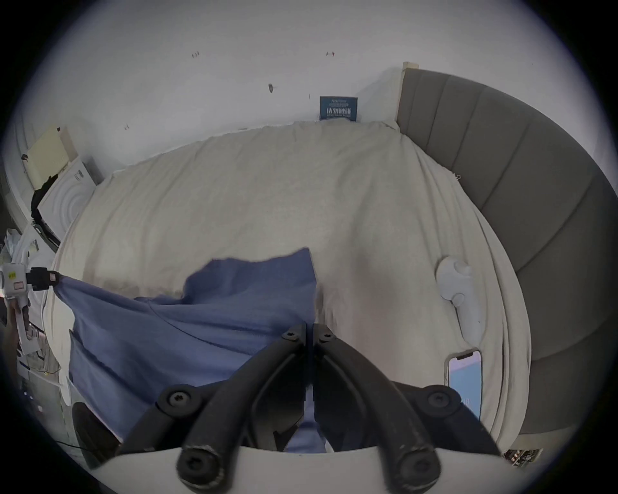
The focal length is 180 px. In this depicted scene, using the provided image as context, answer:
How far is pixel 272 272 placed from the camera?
0.833ft

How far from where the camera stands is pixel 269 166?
43.7cm

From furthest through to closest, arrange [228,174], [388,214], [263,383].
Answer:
[228,174] > [388,214] > [263,383]

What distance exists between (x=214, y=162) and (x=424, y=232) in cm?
59.7

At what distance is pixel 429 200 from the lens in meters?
0.317

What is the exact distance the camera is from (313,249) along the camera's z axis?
279mm

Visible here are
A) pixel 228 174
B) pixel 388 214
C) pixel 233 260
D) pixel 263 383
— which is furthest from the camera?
pixel 228 174

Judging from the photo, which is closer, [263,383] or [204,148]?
[263,383]

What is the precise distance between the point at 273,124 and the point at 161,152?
661 mm

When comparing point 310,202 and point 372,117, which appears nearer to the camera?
point 310,202

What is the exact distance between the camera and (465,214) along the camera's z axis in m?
0.273

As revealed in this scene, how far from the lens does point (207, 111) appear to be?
2.168 feet

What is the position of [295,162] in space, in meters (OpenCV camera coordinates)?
(-0.035, -0.216, 0.436)

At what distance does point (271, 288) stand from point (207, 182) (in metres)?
0.371

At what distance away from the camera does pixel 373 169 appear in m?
0.393

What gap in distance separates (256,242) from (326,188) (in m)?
0.178

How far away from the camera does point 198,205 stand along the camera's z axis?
36.8cm

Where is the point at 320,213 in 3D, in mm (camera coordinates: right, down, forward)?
(20, -59, 319)

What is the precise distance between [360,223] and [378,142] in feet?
1.245

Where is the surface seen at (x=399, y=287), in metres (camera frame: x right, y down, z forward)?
(0.127, 0.057, 0.233)

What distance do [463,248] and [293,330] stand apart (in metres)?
0.319

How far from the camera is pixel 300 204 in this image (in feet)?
1.111

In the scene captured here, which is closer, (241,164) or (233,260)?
(233,260)
